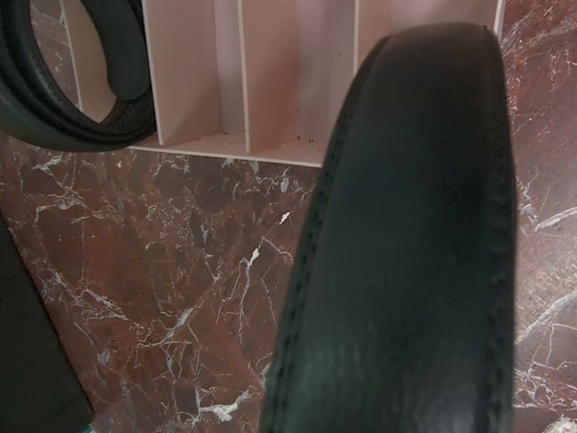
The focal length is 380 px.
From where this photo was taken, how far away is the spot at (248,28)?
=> 0.232 m
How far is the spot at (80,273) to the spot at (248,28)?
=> 0.389 m
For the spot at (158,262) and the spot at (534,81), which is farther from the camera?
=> the spot at (158,262)
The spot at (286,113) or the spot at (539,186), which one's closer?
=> the spot at (539,186)
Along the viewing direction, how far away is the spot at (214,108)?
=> 0.324 m
